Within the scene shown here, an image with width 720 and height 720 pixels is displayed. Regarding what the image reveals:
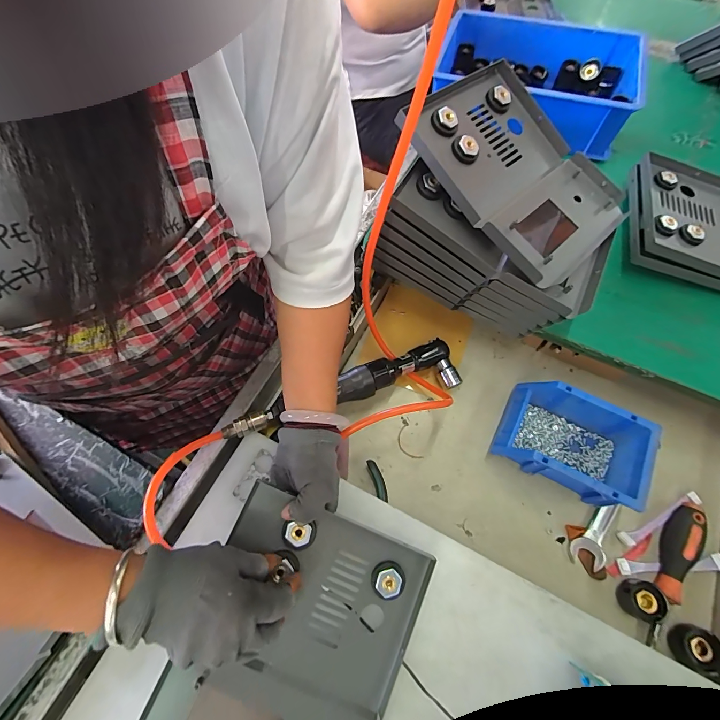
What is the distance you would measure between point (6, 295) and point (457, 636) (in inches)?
16.46

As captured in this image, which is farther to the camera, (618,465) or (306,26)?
(618,465)

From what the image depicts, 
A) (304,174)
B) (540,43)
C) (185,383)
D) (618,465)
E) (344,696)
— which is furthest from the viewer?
(540,43)

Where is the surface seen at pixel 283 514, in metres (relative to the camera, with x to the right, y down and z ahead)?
(-0.068, 0.137, 0.317)

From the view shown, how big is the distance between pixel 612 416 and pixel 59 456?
63.8 cm

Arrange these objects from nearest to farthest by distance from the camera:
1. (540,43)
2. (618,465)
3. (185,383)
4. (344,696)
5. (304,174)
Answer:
(304,174) → (344,696) → (185,383) → (618,465) → (540,43)

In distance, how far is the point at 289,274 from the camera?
0.320 meters

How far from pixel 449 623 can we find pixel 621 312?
410 mm

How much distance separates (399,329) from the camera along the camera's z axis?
0.550 m

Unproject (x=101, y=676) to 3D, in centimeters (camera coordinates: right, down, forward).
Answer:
(-23.4, 28.7, 32.3)

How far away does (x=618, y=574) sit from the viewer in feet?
1.322

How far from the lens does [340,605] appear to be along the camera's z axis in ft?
1.075

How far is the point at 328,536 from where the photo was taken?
0.335 m

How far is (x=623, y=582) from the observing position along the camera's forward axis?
1.292 ft

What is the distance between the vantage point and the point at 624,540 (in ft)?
1.362

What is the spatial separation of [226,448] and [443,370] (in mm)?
295

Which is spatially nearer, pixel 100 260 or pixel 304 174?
pixel 100 260

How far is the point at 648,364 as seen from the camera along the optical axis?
41.1cm

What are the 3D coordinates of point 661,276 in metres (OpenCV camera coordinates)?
(0.390, -0.108, 0.461)

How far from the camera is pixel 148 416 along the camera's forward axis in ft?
1.563

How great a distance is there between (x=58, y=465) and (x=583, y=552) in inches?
23.75

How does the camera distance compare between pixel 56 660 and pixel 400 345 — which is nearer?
pixel 56 660

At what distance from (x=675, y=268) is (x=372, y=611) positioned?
52.3 cm
